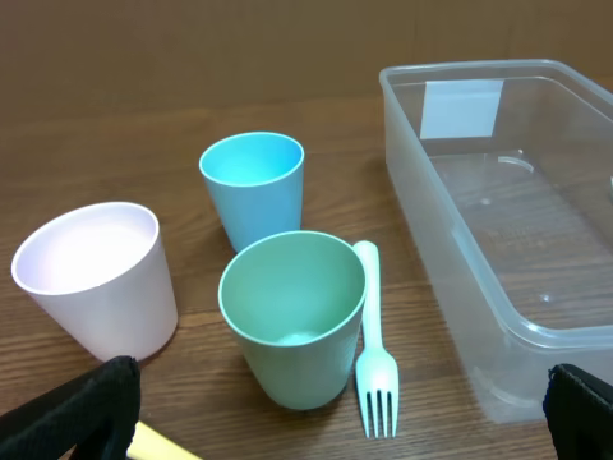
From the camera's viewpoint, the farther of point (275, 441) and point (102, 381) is point (275, 441).
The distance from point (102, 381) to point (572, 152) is 42.8 centimetres.
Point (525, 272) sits 31.1 centimetres from the camera.
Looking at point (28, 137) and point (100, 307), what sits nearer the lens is point (100, 307).
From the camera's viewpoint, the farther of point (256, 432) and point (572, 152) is point (572, 152).
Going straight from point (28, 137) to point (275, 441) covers 51.7 centimetres.
